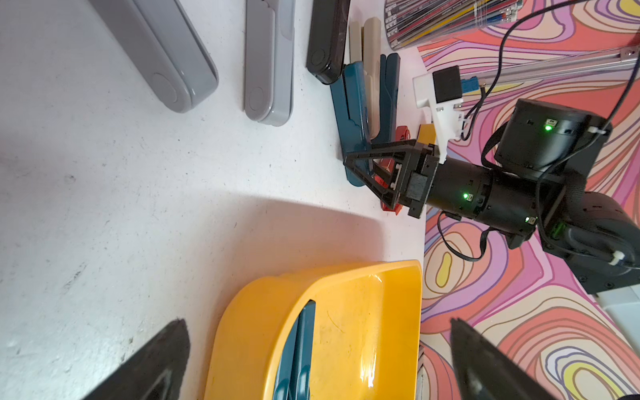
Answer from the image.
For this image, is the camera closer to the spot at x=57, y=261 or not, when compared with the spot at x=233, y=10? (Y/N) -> Y
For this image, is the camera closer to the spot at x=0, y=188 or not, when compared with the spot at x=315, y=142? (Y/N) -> Y
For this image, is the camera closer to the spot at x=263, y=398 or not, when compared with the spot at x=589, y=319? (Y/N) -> Y
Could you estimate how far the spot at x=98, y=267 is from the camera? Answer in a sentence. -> In this image, the depth of the spot at x=98, y=267 is roughly 13.6 cm.
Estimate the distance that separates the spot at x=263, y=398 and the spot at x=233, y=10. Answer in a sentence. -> The spot at x=233, y=10 lies at a distance from the spot at x=263, y=398 of about 23.4 cm.
